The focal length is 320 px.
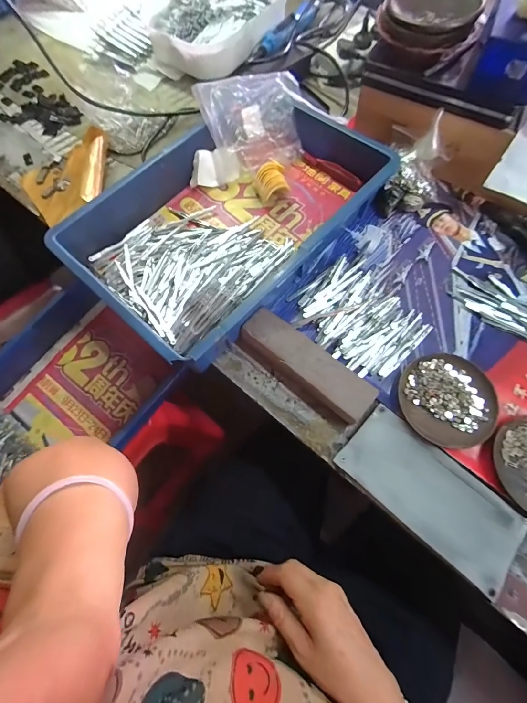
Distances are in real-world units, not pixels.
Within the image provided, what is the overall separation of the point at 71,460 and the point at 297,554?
41.6cm

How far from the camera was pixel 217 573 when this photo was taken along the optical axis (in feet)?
1.179

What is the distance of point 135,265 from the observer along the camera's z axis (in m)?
0.476

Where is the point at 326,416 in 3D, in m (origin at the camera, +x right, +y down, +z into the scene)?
(0.080, 0.083, 0.409)

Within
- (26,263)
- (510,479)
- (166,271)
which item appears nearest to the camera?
(510,479)

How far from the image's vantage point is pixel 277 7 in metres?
0.641

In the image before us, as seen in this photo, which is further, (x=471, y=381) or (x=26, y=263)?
(x=26, y=263)

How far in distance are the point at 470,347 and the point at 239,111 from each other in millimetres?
490

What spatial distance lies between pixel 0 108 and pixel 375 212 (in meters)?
0.798

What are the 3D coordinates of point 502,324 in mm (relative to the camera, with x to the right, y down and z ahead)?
(330, -38, 443)

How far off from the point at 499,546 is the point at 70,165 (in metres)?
0.860

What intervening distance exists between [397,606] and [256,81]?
77.5cm

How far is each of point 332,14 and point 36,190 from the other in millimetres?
753

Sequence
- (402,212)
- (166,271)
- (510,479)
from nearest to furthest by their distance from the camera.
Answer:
(510,479) < (166,271) < (402,212)

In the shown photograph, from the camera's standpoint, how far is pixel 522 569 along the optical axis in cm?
34.2

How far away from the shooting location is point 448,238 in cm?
50.5

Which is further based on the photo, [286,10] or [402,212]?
[286,10]

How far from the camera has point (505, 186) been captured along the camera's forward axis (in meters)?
0.445

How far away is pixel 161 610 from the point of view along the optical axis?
0.928 ft

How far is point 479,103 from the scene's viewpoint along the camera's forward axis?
428 mm

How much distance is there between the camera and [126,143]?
0.591 meters

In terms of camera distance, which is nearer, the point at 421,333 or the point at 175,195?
the point at 421,333

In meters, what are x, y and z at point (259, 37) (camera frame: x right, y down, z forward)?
(-0.007, -0.633, 0.649)
